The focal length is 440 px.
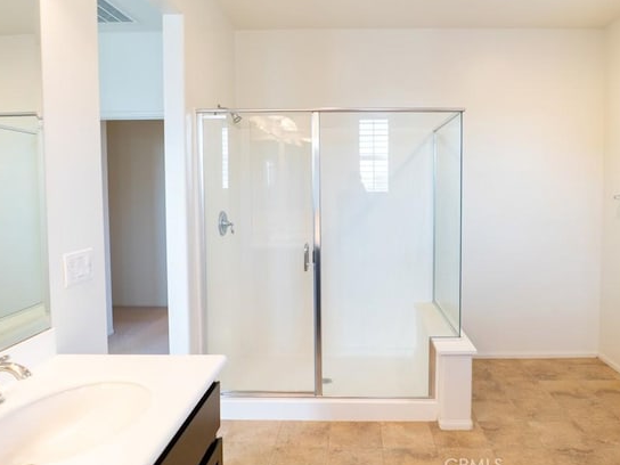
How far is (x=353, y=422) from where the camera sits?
259cm

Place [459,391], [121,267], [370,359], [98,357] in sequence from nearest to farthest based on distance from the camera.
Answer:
[98,357] → [459,391] → [370,359] → [121,267]

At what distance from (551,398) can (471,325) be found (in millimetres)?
829

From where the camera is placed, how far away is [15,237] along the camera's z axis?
1.32 metres

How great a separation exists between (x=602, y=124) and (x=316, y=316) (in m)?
2.70

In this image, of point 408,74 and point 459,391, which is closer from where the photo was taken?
point 459,391

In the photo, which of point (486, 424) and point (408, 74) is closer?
point (486, 424)

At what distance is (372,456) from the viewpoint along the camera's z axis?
2.26m

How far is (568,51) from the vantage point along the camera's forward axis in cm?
343

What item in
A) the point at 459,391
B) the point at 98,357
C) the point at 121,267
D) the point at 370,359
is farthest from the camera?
the point at 121,267

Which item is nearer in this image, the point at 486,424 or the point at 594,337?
the point at 486,424

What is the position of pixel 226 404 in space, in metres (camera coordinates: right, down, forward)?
(-0.50, 1.02, 2.65)

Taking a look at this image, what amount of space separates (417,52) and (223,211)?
77.7 inches

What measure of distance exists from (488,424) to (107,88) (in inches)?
140

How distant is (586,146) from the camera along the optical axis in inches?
137

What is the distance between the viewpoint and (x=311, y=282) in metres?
3.52

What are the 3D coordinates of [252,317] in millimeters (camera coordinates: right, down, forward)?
(-450, 665, 3473)

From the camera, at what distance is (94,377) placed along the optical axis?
4.11 feet

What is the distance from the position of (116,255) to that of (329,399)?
3.57 metres

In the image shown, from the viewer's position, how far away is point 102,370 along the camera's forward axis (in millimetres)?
1295

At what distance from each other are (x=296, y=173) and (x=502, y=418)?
2141 millimetres

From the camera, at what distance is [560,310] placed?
11.7 ft

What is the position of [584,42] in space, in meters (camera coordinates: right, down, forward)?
(2.13, -1.47, 3.42)
